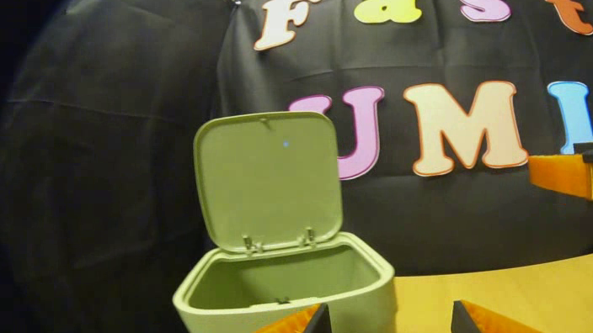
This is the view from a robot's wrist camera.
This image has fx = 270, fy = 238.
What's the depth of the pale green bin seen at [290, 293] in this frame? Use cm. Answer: 37.4 centimeters.
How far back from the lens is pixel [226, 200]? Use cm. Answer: 35.1 centimeters.
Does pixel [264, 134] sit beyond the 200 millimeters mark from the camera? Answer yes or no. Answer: Yes.
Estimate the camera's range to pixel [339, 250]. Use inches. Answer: 14.2 inches.
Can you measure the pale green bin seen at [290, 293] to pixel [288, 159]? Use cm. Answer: 23.0 centimeters.
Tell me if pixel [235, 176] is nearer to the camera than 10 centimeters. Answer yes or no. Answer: No.
